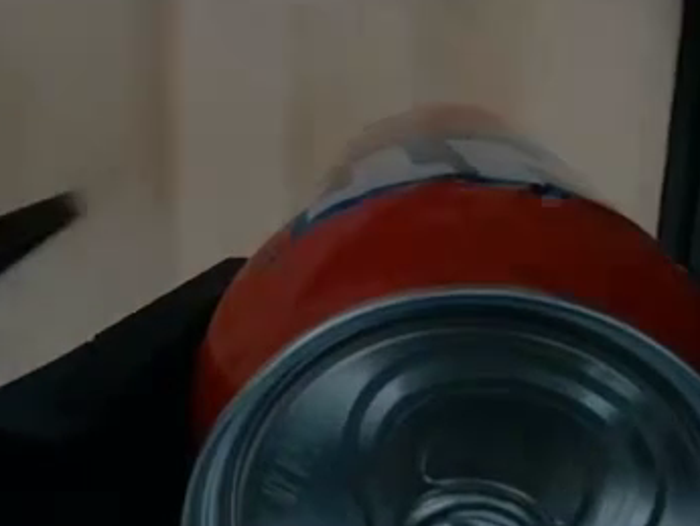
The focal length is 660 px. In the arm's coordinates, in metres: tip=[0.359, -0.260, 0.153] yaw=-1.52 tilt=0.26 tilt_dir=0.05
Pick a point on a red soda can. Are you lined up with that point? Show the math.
Red soda can: pixel (471, 287)
Spot straight below the gripper: (444, 295)
Gap right in the picture: about -0.002 m
Gap up in the picture: about 0.013 m
Picture right, in the arm's axes = (cos(yaw), sin(yaw)) = (cos(-1.52), sin(-1.52)) = (0.051, -0.999)
Picture up, in the arm's axes = (-sin(yaw), cos(yaw)) = (0.999, 0.051)
Move = gap right * picture right + gap up * picture up = -0.002 * (0.051, -0.999) + 0.013 * (0.999, 0.051) = (0.013, 0.003) m
Target = tip + move = (0.359, -0.260) + (0.013, 0.003) = (0.372, -0.257) m
Length of the move = sqrt(0.013^2 + 0.003^2) = 0.013 m
Lined up (within 0.02 m)? 0.013 < 0.02, so yes
